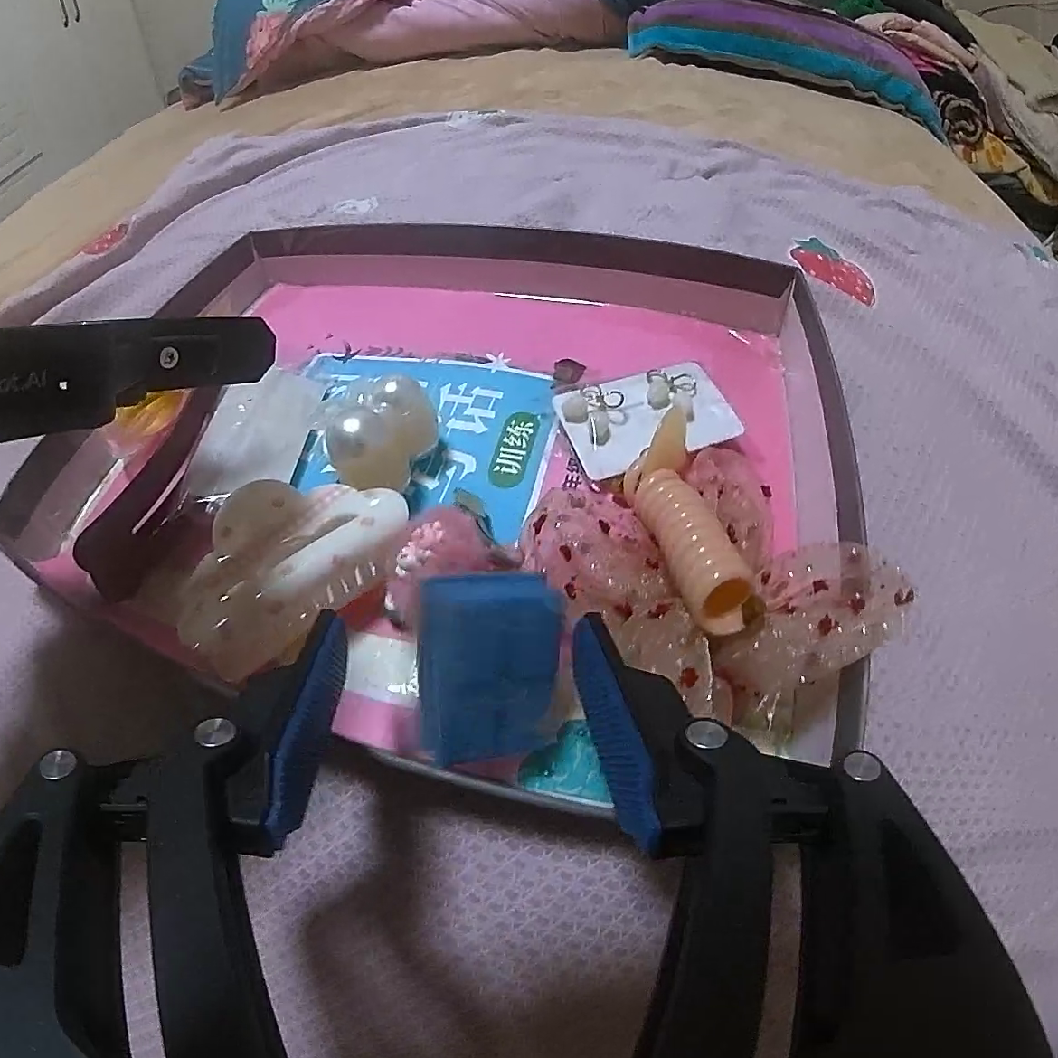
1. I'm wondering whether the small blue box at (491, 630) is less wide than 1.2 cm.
nope
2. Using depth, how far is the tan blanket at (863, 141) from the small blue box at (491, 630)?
755 mm
